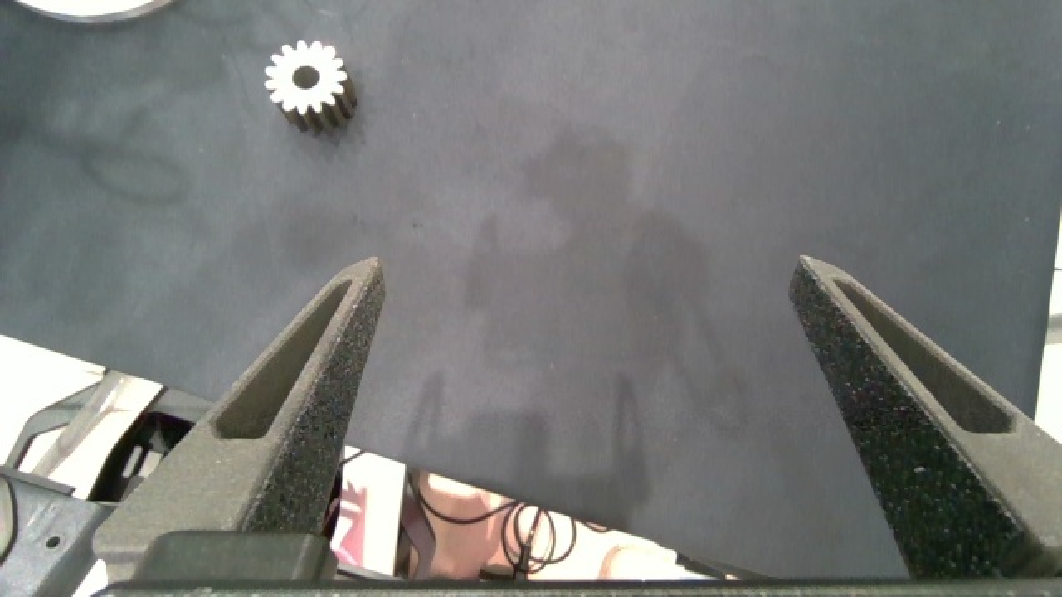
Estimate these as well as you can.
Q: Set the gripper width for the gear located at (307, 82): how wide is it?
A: ~0.041 metres
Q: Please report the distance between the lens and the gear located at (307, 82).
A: ~0.293 metres
